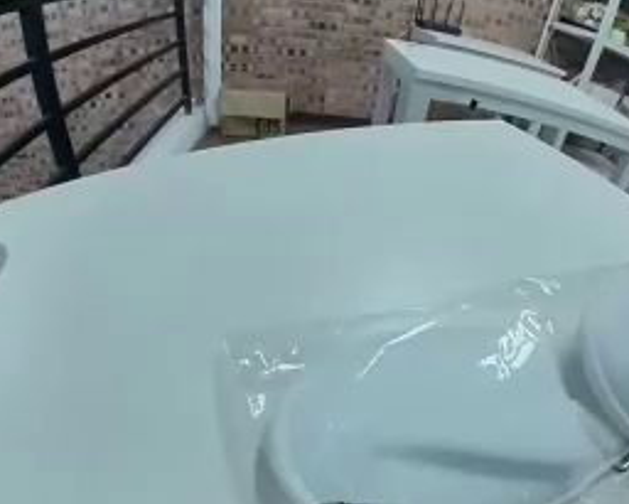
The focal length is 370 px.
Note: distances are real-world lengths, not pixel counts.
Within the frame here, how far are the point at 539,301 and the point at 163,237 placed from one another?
0.267 m

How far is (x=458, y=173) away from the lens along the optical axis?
385mm

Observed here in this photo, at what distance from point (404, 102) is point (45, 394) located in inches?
40.35

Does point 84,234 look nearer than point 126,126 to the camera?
Yes

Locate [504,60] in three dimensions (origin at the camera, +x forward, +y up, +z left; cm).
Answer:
(180.5, 105.8, -97.7)

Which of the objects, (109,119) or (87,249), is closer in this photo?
(87,249)

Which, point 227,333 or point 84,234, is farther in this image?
point 84,234

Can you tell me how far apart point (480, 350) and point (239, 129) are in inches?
94.15

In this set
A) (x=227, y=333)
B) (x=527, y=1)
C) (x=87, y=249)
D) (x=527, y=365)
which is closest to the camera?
(x=527, y=365)

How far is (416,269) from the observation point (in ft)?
0.829

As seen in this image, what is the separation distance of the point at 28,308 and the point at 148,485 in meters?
0.141

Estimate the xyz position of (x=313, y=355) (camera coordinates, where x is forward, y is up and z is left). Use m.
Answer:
(0.188, -0.053, 0.001)

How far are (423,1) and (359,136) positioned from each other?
92.57 inches

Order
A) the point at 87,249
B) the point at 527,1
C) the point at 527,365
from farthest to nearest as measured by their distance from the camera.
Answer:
the point at 527,1, the point at 87,249, the point at 527,365

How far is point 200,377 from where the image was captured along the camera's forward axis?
17.3 cm

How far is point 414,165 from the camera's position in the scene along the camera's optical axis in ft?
1.263

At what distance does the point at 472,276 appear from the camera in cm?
25.1

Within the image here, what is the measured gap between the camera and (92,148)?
4.264 feet

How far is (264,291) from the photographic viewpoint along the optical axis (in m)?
0.223

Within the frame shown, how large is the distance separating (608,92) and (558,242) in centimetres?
241.6

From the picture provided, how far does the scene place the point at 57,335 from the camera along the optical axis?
0.184 meters

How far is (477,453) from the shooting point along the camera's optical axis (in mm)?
123

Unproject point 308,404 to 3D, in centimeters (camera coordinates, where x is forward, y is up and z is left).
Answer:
(16.3, -7.0, 0.4)
